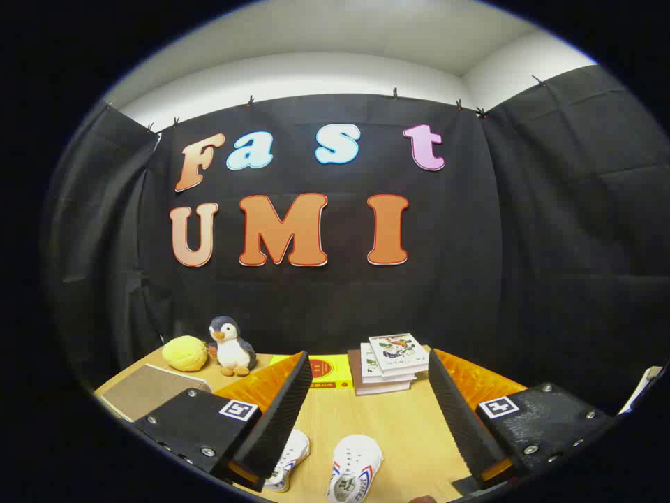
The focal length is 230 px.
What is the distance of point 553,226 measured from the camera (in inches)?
23.31

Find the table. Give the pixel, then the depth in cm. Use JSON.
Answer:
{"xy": [368, 426], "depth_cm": 33.8}

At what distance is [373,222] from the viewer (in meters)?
0.871

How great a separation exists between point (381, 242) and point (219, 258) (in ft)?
2.200

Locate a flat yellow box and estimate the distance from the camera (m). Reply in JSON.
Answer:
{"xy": [326, 372], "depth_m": 0.553}

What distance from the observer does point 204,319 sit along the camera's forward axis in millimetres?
876

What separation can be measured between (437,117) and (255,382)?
1.295 metres

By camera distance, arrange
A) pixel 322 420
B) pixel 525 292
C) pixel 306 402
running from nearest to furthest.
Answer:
pixel 322 420
pixel 306 402
pixel 525 292

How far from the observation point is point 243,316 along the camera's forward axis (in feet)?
2.845

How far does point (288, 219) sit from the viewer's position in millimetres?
874

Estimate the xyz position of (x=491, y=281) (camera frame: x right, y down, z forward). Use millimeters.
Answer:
(697, 153, 846)

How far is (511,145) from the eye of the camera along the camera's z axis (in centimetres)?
74.7

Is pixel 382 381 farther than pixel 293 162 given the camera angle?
No

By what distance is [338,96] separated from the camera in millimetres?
905

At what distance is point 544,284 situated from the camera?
623mm

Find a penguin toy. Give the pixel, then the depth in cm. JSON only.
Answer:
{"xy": [230, 346], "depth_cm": 60.0}

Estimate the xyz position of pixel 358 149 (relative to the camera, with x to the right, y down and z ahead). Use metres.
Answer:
(0.085, -0.498, 0.887)

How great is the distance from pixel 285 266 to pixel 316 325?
291 millimetres

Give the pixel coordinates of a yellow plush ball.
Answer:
[185,353]

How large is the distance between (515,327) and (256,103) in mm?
1805
